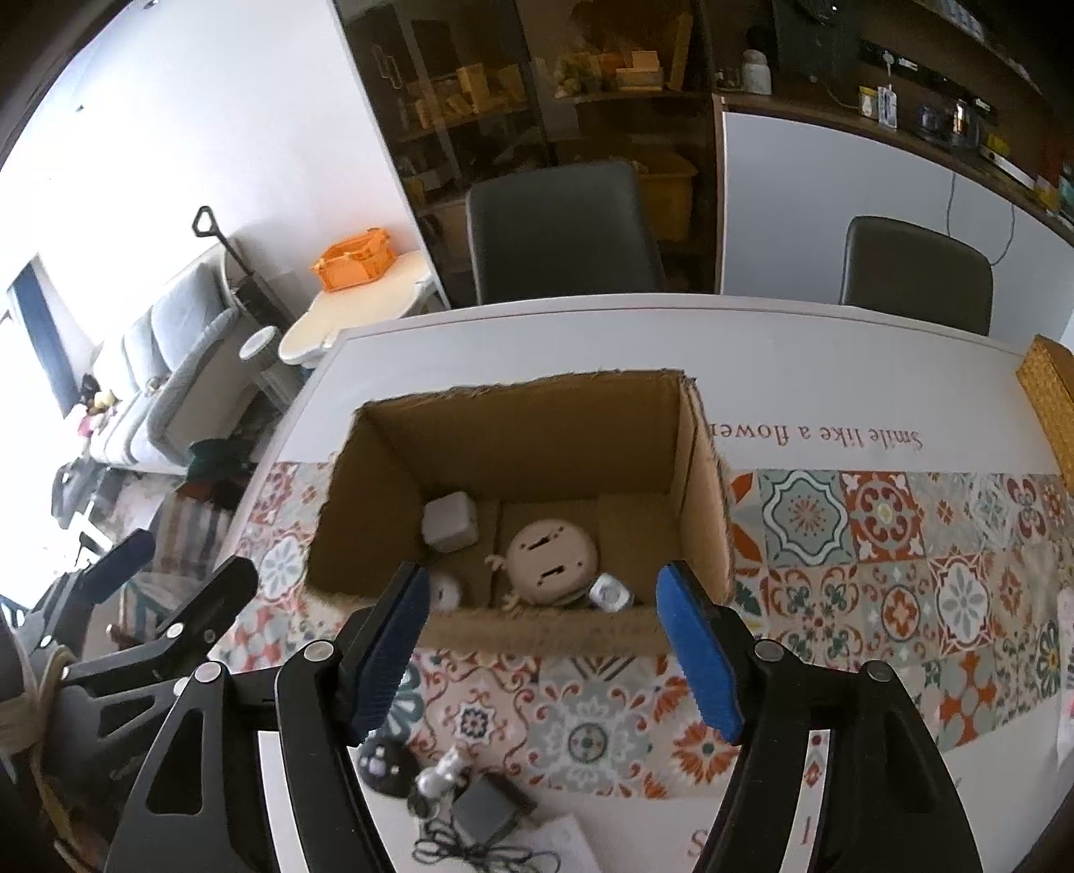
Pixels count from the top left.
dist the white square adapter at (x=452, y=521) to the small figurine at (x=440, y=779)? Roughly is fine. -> about 22 cm
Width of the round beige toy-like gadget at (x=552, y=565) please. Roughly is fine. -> about 8 cm
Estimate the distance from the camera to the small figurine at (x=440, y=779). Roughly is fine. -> about 24 cm
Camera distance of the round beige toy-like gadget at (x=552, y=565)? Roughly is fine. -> about 31 cm
